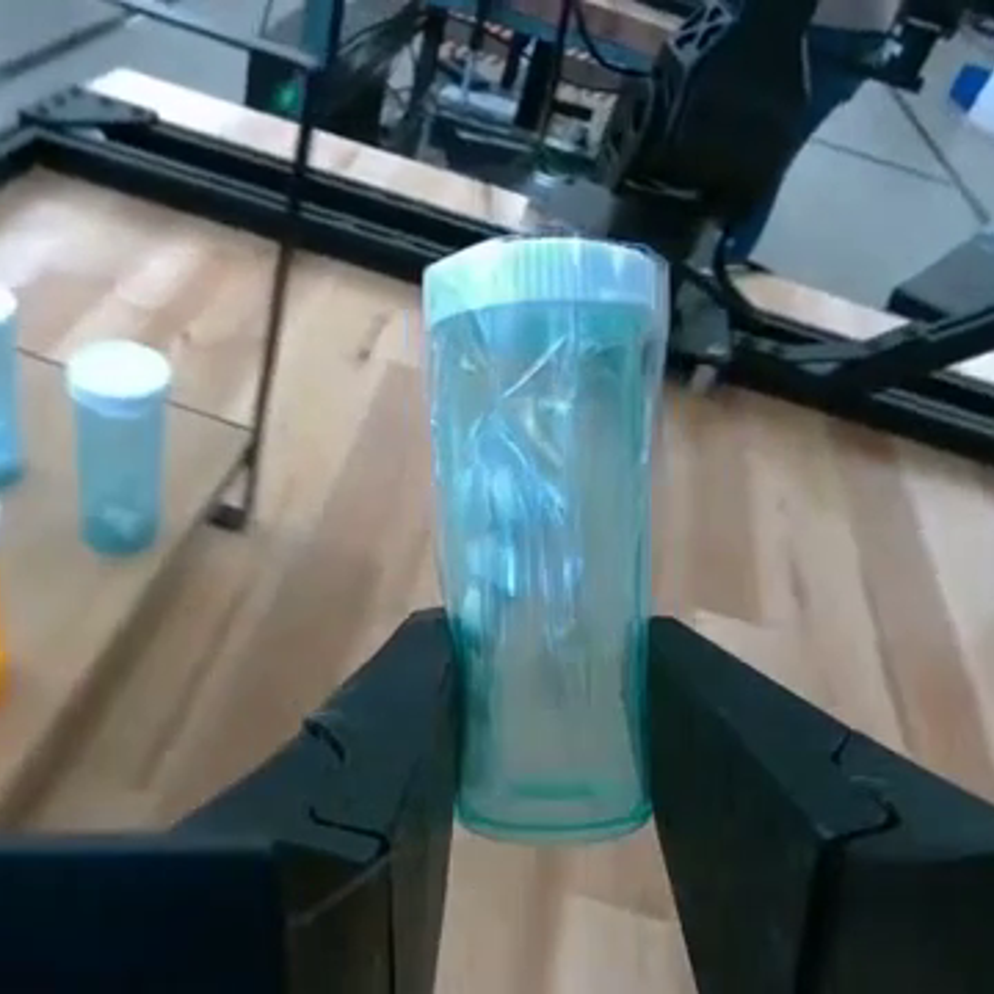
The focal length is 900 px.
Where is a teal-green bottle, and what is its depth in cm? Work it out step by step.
Position in the image: (548, 525)
Opposite edges: (545, 238), (545, 837)
Apparent size = 837 - 238 = 599 px
Real size ≈ 6.4 cm
Distance = focal length · real size / apparent size = 900 · 6.4 / 599 = 9.6 cm
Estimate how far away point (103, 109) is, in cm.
55.4
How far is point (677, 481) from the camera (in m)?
0.452
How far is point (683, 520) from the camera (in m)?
0.429
